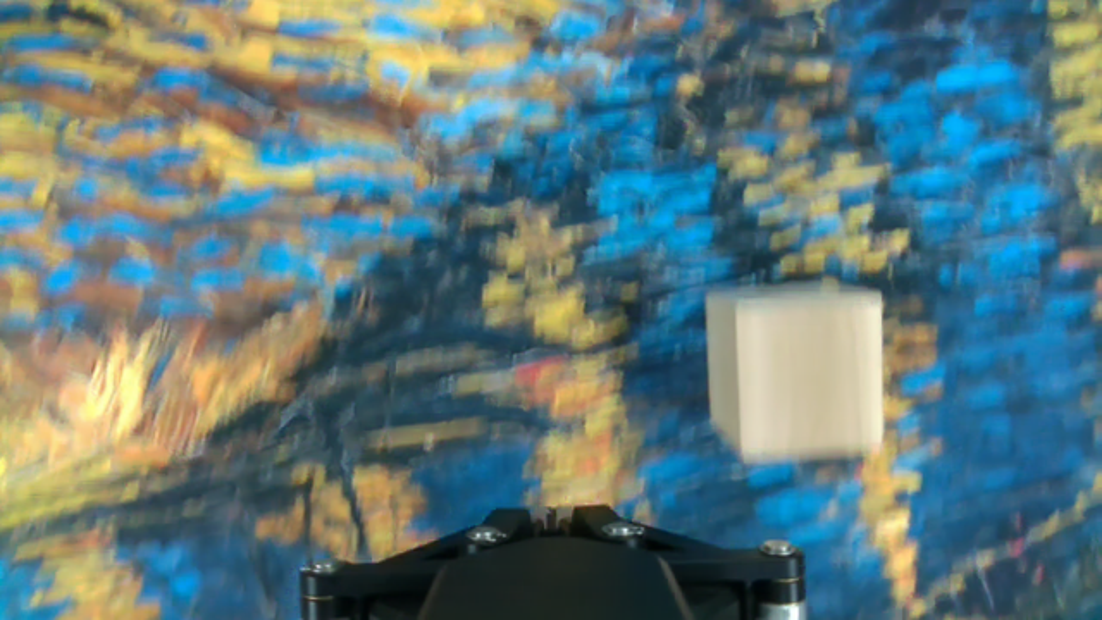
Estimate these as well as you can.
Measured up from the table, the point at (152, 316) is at 0.000 m.
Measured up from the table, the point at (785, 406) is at 0.059 m.
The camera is 0.367 m above the table.
